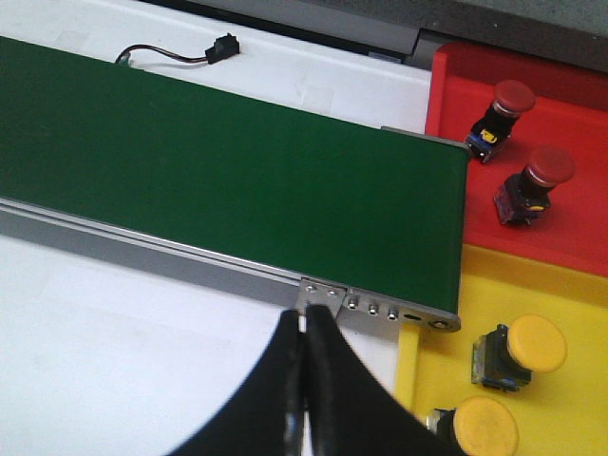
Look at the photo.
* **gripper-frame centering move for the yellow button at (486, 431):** right 0.10 meters, down 0.14 meters
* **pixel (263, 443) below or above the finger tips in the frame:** below
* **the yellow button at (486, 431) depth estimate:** 0.28 meters
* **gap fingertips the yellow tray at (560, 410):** 0.33 meters
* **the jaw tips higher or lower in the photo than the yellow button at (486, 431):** higher
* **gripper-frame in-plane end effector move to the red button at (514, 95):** right 0.19 meters, up 0.02 meters
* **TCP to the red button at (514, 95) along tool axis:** 0.34 meters
